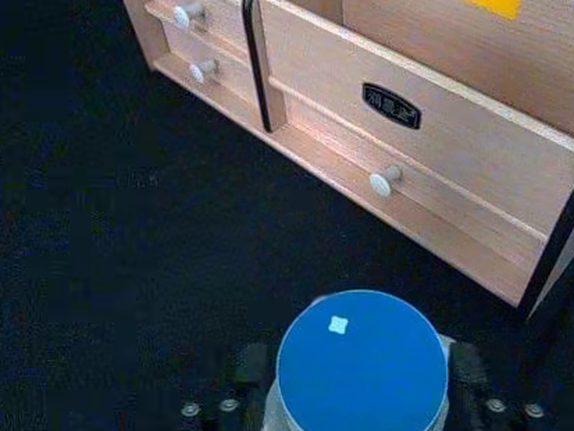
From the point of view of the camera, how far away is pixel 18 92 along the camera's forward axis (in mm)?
367

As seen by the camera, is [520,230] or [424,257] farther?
[424,257]

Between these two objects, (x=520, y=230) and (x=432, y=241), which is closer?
(x=520, y=230)

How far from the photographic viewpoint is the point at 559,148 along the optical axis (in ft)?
0.571

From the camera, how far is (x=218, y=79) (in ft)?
1.088

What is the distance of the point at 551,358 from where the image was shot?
0.220 m

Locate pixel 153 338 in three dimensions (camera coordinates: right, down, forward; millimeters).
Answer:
(-58, 54, 250)

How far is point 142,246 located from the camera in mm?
281

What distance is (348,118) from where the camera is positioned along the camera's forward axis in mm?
255

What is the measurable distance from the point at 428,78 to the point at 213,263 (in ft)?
0.444

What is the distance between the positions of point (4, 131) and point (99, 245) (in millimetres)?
119

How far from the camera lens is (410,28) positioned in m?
0.264

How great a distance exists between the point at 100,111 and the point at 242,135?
0.095 meters

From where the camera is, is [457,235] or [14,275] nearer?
[457,235]

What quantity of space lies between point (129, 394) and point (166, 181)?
11.6cm

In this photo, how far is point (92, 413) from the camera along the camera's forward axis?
233 mm

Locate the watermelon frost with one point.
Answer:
(359, 373)

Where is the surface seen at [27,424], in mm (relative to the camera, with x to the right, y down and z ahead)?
(-105, 85, 234)
